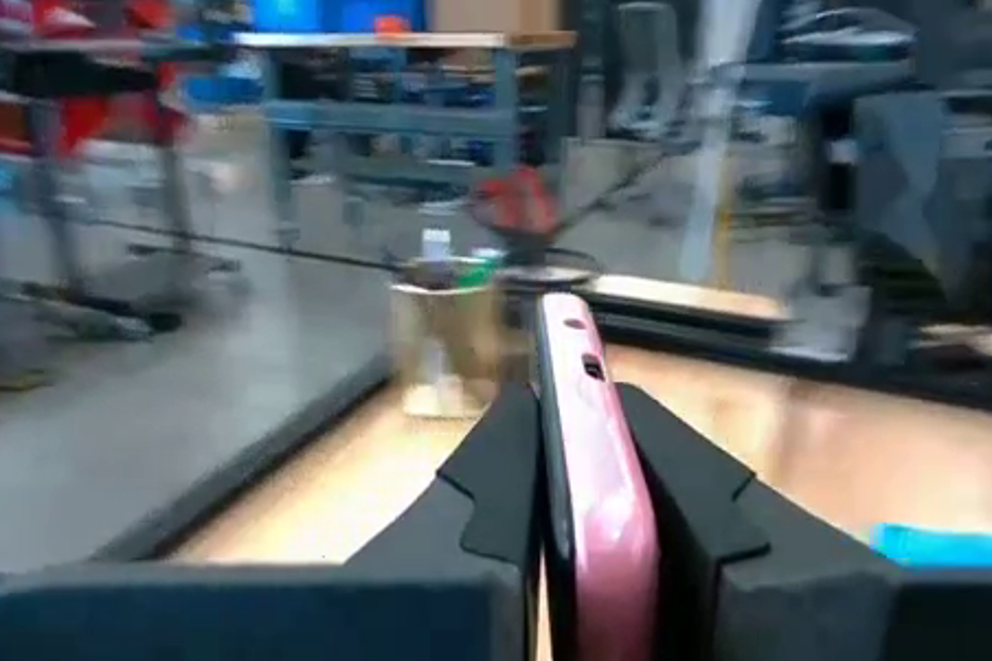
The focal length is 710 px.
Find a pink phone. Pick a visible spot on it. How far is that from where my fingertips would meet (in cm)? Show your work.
Where the fingertips would meet: at (572, 416), depth ≈ 11.0 cm
Pink phone: at (600, 547), depth ≈ 6.8 cm
Ahead = object depth - fingertip depth = 6.8 - 11.0 = -4.2 cm
Right of the fingertips ≈ -0.1 cm
Down from the fingertips ≈ 0.5 cm
Distance = sqrt(ahead^2 + right^2 + down^2) = sqrt((-4.2)^2 + (-0.1)^2 + 0.5^2) = 4.2 cm
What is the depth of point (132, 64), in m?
2.81
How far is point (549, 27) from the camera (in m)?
3.12
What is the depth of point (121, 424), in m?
2.16
